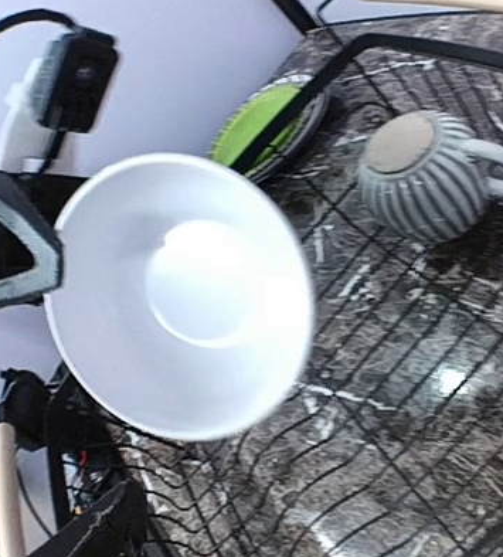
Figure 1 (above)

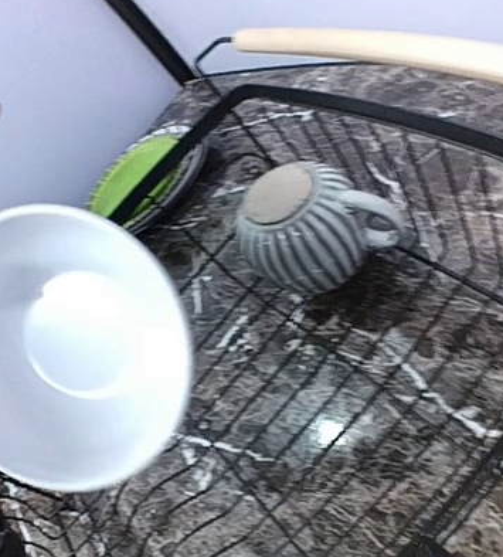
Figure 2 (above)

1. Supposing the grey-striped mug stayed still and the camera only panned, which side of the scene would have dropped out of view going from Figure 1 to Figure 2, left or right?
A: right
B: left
B
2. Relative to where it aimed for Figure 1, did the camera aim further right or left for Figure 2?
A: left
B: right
B
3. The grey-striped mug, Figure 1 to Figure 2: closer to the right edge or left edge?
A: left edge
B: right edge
A
